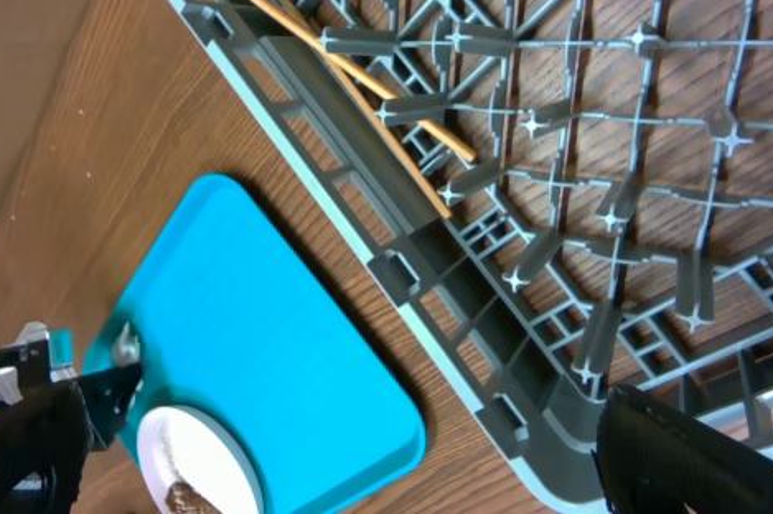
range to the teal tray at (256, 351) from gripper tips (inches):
17.1
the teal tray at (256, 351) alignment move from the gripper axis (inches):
3.3 to the left, then 10.2 down
